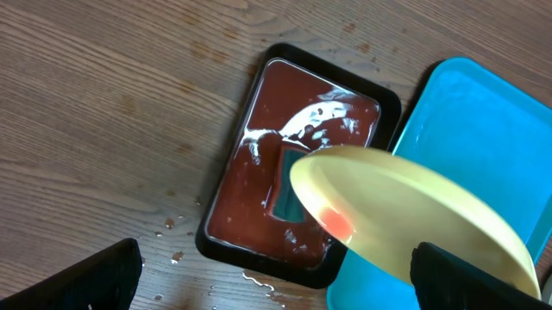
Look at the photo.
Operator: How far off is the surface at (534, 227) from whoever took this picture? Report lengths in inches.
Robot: 17.4 inches from the camera.
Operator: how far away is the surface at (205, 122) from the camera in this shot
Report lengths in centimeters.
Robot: Depth: 35.5 centimeters.
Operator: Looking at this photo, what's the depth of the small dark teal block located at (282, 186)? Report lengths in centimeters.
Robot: Close to 35.6 centimeters.
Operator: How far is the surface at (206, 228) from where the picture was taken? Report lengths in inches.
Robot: I'd estimate 14.3 inches.
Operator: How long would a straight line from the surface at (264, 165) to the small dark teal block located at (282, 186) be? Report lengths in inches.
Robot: Estimated: 1.4 inches.
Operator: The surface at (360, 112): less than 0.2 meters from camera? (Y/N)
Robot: N
